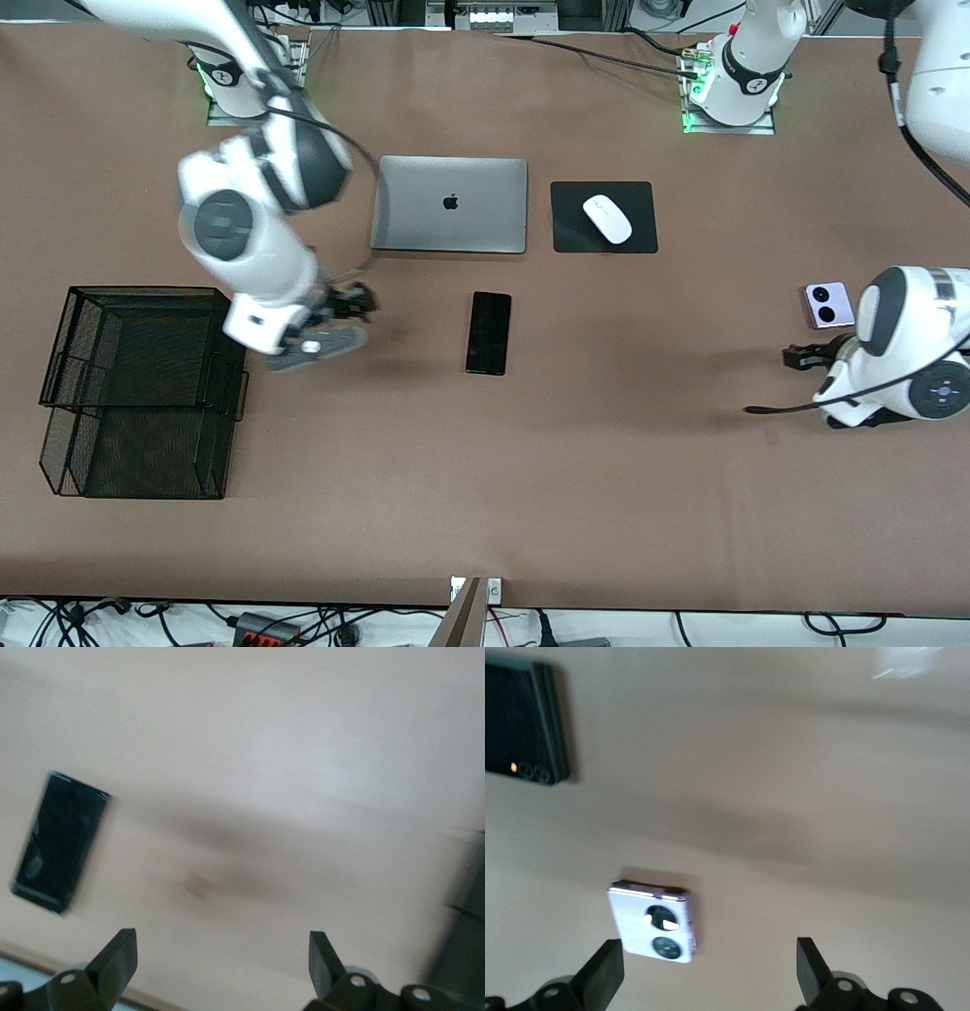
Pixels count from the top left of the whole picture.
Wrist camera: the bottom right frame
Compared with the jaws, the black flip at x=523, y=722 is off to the left.
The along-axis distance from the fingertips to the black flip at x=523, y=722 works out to 48 mm.
